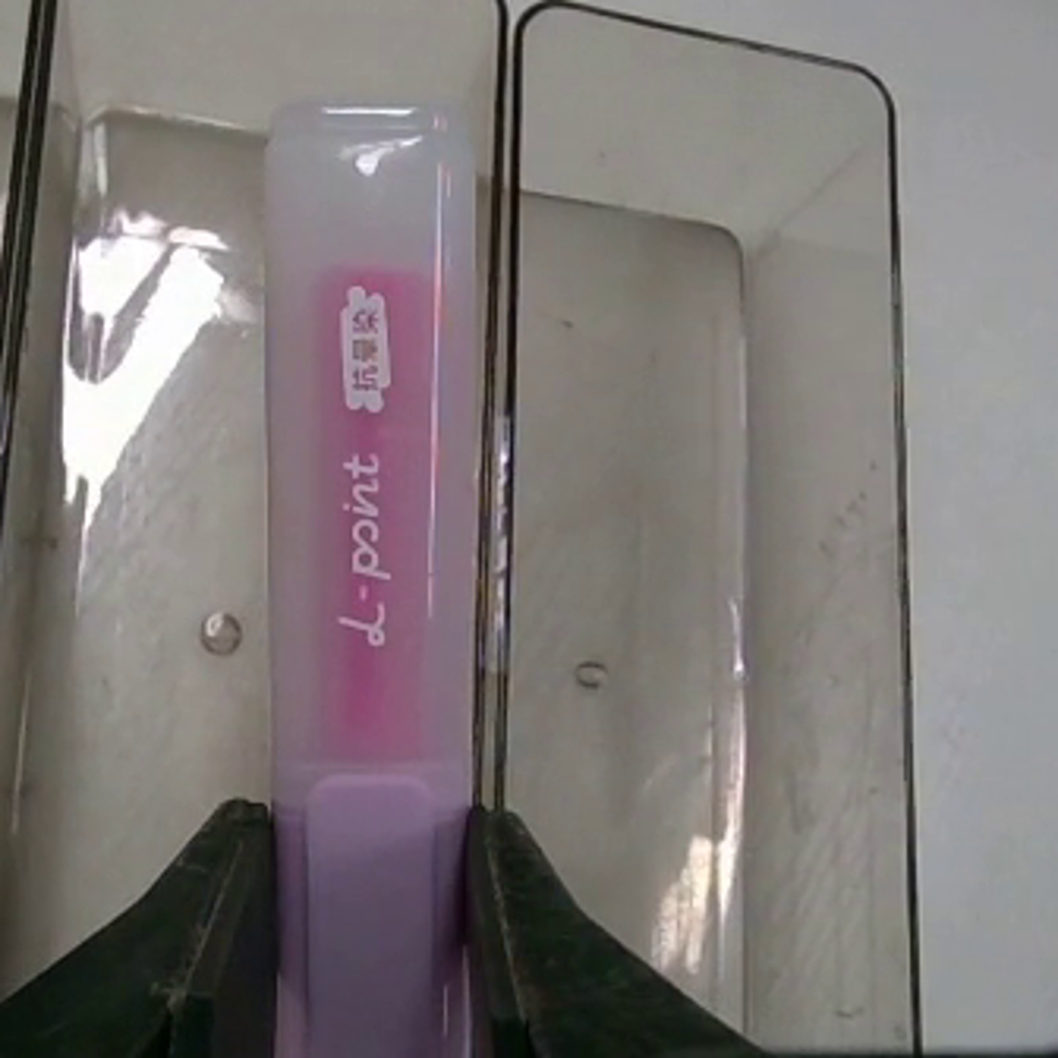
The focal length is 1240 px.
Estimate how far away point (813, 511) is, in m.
0.257
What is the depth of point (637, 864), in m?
0.266
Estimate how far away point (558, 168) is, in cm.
27.6
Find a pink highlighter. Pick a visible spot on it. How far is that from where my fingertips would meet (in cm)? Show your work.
Where the fingertips would meet: pixel (388, 832), depth ≈ 14.9 cm
Pink highlighter: pixel (369, 184), depth ≈ 13.5 cm
Ahead = object depth - fingertip depth = 13.5 - 14.9 = -1.4 cm
Right of the fingertips ≈ -0.1 cm
Down from the fingertips ≈ -7.2 cm
Distance = √(ahead² + right² + down²) = √((-1.4)² + (-0.1)² + (-7.2)²) = 7.3 cm
